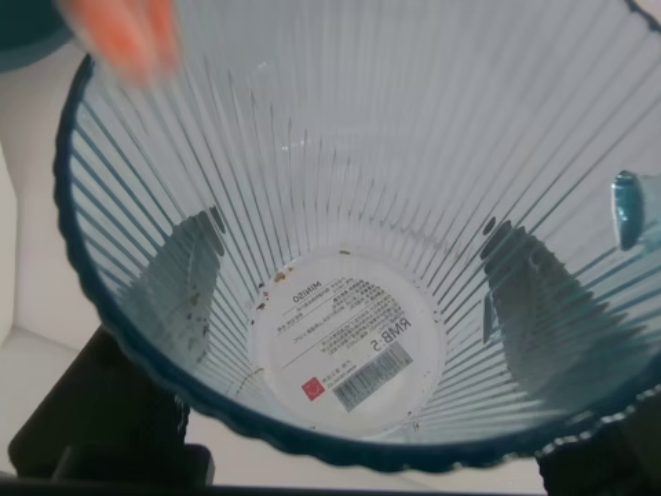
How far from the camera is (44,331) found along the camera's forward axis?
1.684ft

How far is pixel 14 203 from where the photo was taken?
13.92 inches

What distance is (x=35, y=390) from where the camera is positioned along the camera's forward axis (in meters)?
0.50

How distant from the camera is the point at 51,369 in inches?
20.36

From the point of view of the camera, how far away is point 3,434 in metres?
0.46

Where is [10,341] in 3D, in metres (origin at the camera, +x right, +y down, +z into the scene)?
(-0.382, 0.111, 0.512)

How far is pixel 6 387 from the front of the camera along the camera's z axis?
0.48m

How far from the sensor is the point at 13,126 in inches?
10.98

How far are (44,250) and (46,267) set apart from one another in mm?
30

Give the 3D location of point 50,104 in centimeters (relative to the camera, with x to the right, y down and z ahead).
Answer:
(-17.4, -8.9, 26.9)

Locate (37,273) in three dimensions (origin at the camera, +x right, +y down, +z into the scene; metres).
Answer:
(-0.292, 0.025, 0.430)

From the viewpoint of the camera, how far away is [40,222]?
14.63 inches

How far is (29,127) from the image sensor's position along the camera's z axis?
282 mm
